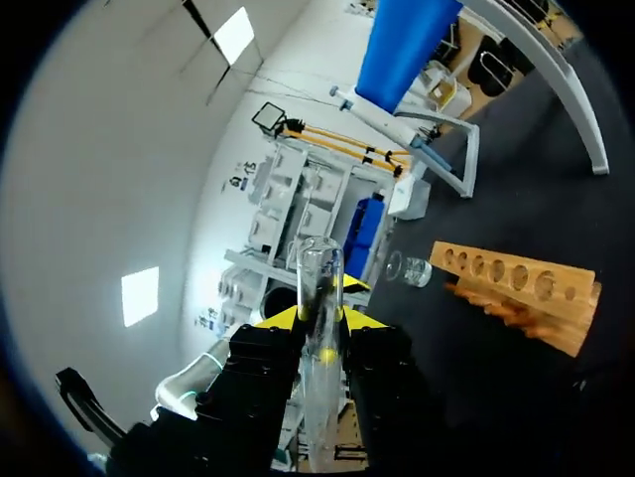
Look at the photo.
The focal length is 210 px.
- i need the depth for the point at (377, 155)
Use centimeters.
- 209.0 centimeters
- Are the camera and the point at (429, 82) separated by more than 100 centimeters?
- yep
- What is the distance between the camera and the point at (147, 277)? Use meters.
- 1.633 meters
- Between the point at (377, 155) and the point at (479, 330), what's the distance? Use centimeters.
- 214.8 centimeters
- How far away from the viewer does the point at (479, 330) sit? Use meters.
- 0.203 meters
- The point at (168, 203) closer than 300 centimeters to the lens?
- yep
